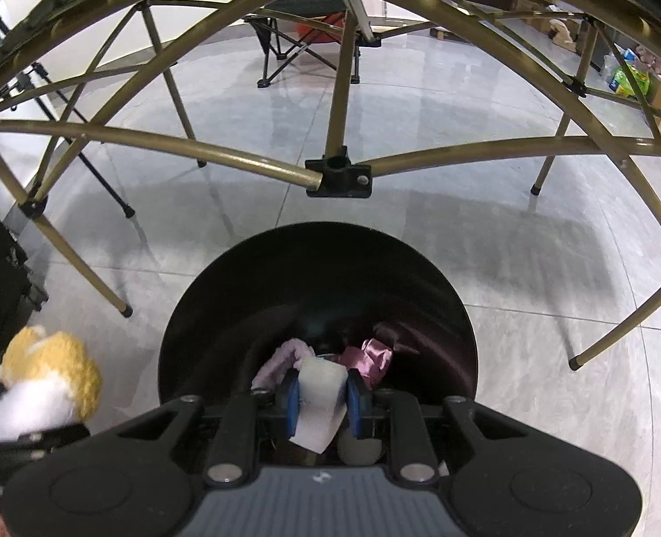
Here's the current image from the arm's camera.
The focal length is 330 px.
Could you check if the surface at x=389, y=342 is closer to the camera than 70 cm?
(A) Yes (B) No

(A)

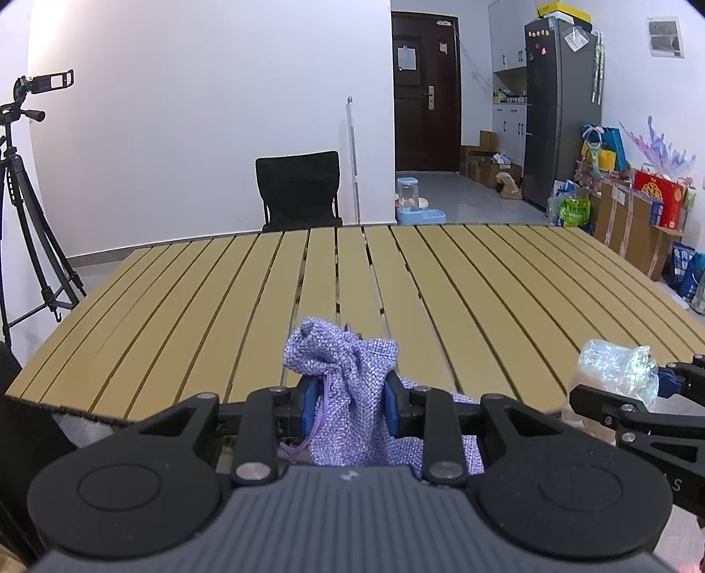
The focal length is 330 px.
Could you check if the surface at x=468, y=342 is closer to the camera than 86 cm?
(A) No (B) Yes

(B)

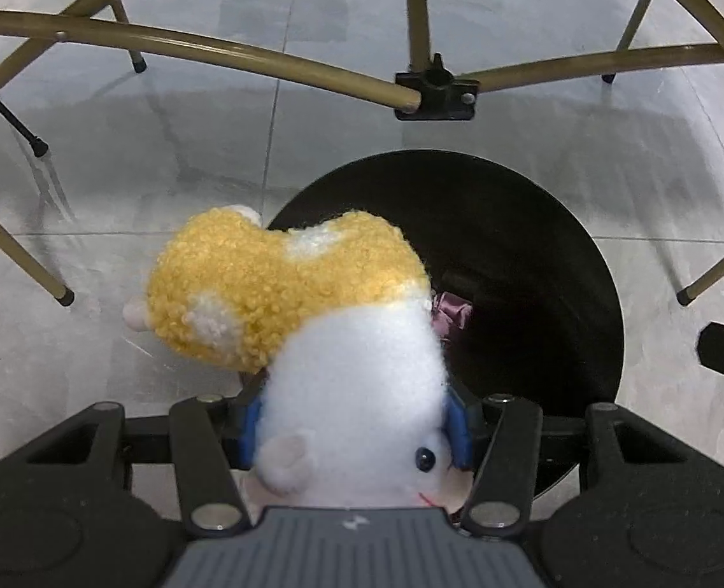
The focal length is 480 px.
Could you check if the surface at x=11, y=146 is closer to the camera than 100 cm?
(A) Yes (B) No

(A)

